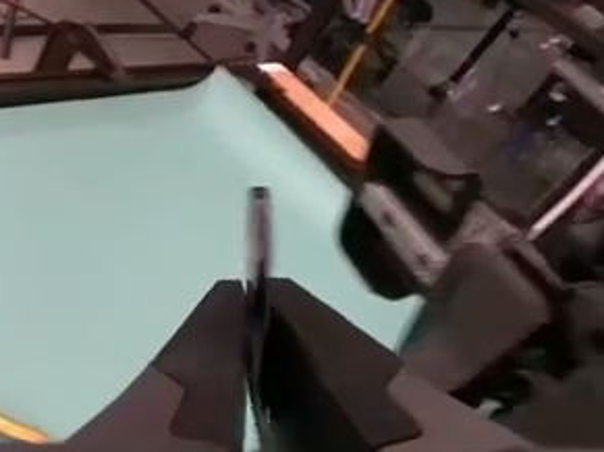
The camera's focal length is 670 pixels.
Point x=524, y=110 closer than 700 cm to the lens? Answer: yes
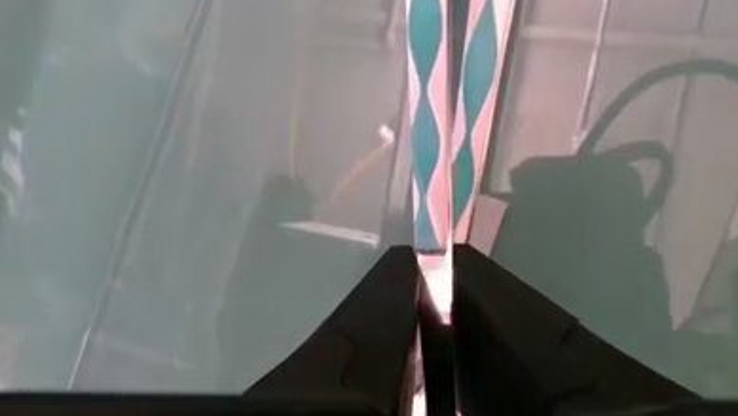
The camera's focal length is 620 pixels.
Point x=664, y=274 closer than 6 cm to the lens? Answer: no
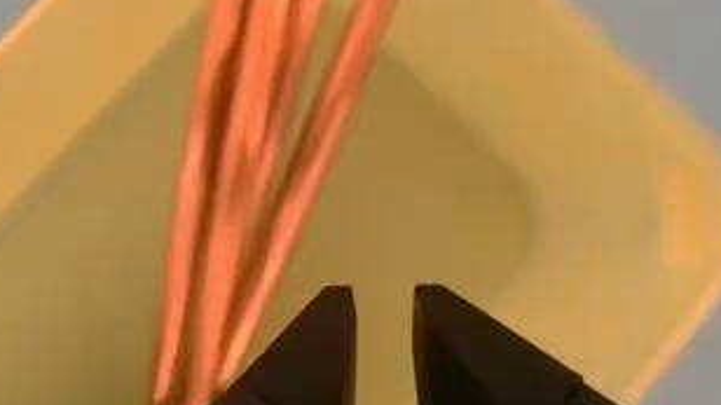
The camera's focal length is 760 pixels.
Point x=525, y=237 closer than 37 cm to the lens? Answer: yes
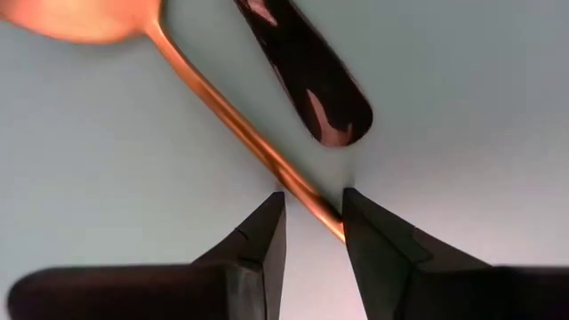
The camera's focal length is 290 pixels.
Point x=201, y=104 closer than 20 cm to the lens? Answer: yes
